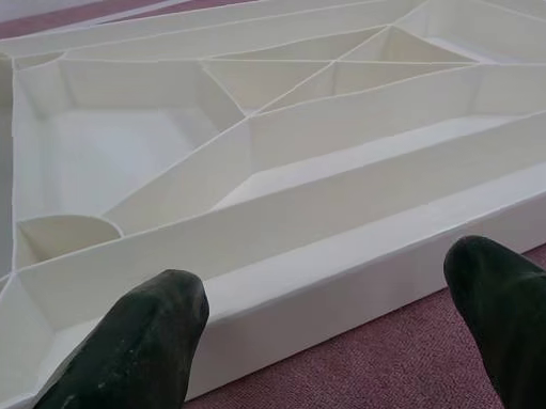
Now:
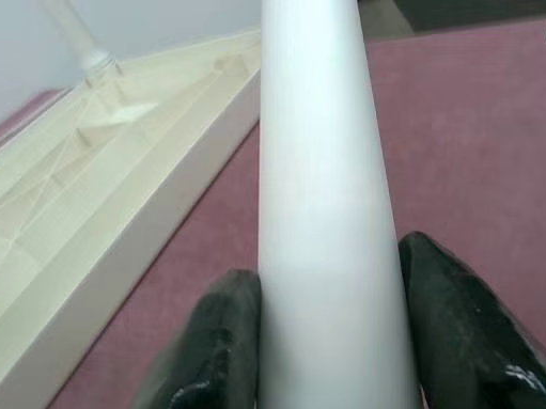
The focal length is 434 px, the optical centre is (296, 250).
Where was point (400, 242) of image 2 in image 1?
on the gripper
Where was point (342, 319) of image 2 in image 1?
out of view
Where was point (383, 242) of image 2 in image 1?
moved
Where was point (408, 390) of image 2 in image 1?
moved
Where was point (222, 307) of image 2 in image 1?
on the gripper
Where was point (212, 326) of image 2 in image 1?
on the gripper
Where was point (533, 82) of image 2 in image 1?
out of view
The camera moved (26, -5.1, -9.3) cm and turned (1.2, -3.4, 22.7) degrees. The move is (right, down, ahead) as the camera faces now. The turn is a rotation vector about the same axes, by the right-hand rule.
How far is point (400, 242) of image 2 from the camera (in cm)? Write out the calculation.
In image 1: it moves with the camera, so can't triangulate
Estimated depth ≈ 9.3 cm
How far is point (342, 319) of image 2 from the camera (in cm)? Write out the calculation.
In image 1: out of view, so can't triangulate
Estimated depth ≈ 8.1 cm
